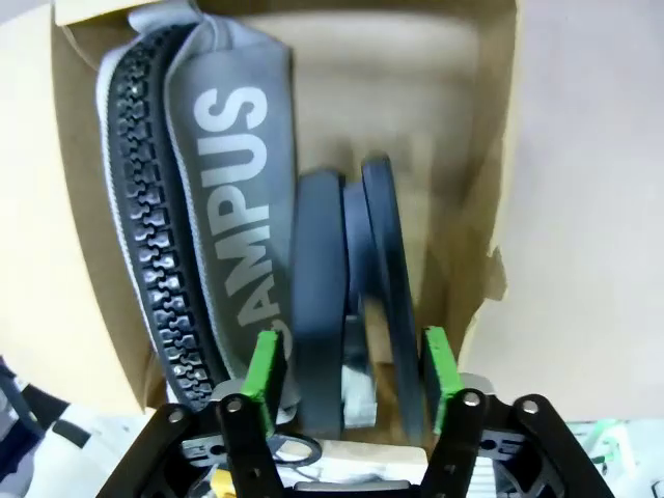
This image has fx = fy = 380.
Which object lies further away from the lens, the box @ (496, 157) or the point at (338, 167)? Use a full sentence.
Between the box @ (496, 157) and the point at (338, 167), the greater distance from the camera belongs to the point at (338, 167).
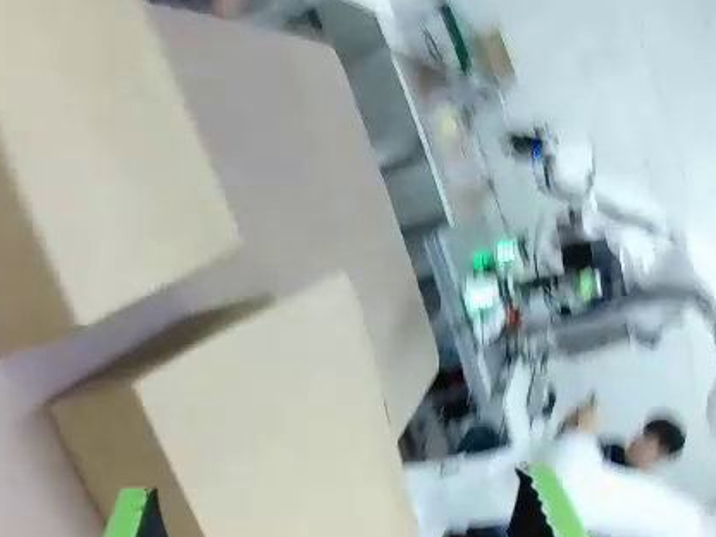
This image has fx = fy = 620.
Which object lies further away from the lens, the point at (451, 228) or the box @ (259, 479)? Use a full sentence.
Between the point at (451, 228) and the box @ (259, 479), the greater distance from the camera belongs to the point at (451, 228).
